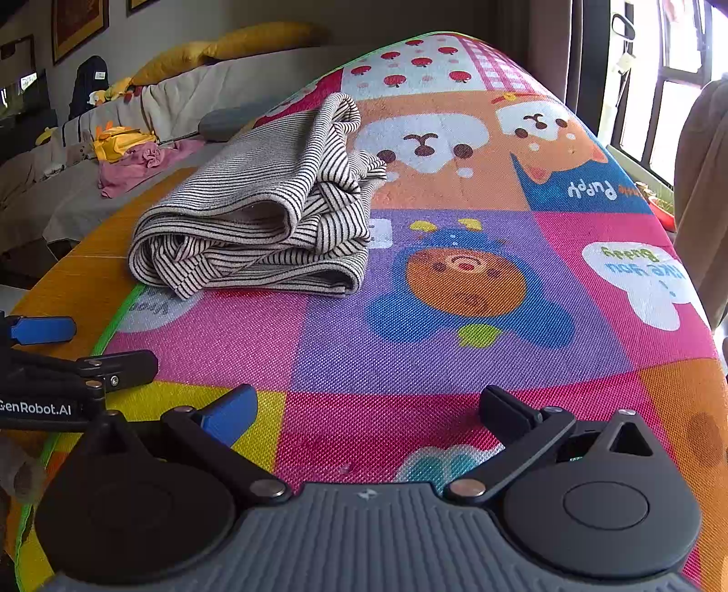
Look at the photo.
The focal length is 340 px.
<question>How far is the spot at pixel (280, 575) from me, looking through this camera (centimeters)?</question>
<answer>Roughly 3.6cm from the viewpoint.</answer>
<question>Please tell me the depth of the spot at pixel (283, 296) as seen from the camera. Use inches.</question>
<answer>The spot at pixel (283, 296) sits about 8.5in away.</answer>
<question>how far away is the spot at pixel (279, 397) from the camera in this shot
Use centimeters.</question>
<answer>The camera is 16.1cm from the spot at pixel (279, 397).</answer>
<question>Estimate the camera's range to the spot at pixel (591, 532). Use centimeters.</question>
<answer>4.0cm or so.</answer>
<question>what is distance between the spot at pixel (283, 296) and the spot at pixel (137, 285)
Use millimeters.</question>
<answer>About 131mm, straight-line.</answer>
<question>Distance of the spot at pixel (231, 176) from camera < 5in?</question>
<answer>no</answer>
